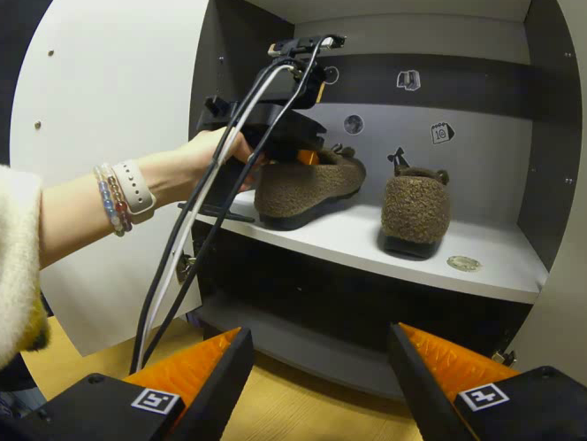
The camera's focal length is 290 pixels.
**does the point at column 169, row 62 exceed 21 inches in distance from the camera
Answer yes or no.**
no

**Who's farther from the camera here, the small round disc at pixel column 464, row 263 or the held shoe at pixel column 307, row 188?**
held shoe

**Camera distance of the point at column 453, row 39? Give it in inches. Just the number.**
13.6

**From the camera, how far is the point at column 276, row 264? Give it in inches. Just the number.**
25.1

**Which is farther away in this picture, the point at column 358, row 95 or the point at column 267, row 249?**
point at column 267, row 249

